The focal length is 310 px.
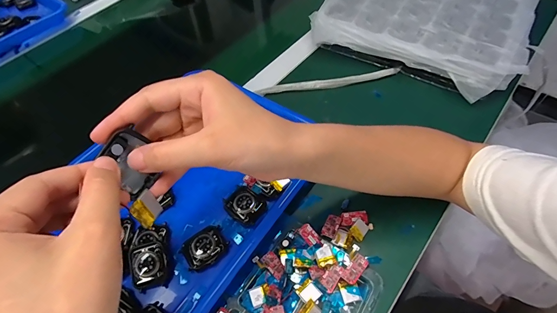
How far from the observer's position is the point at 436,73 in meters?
0.446

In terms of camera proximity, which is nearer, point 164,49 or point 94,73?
point 94,73

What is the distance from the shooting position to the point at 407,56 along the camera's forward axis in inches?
17.66

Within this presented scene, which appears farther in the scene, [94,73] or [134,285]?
[94,73]

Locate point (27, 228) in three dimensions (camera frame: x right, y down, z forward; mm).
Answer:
(-118, 34, 148)

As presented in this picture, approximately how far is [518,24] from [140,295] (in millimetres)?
590

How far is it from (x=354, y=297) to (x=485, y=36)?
1.287 feet

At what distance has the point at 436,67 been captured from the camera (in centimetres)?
43.7

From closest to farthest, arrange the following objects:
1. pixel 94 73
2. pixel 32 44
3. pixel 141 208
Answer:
pixel 141 208, pixel 32 44, pixel 94 73

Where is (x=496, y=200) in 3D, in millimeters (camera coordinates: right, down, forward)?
(184, 37, 266)

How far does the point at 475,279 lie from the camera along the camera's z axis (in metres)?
0.628

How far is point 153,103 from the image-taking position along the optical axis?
0.204 m

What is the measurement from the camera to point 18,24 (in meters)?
0.620

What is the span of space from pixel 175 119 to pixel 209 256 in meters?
0.161

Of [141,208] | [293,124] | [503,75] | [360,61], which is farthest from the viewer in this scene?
[360,61]

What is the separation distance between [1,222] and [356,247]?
0.280 metres

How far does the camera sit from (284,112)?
404mm

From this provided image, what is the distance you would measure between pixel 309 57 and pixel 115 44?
6.420ft

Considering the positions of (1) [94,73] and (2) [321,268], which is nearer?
(2) [321,268]

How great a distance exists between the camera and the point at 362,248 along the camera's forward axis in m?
0.346

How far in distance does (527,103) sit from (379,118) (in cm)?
92.4

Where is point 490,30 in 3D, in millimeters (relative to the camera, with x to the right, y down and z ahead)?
(298, -177, 441)

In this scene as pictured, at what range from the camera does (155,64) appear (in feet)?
7.432
